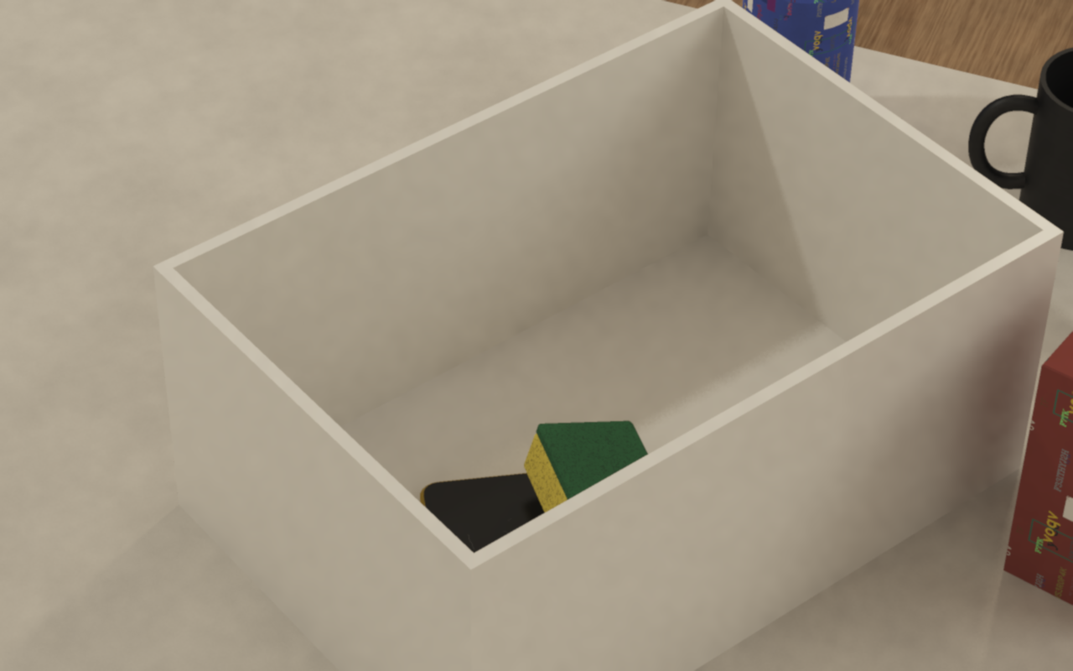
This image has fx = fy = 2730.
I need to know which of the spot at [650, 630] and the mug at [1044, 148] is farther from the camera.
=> the mug at [1044, 148]
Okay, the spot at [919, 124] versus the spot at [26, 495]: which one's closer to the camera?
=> the spot at [26, 495]
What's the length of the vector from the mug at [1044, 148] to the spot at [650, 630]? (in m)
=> 0.44 m
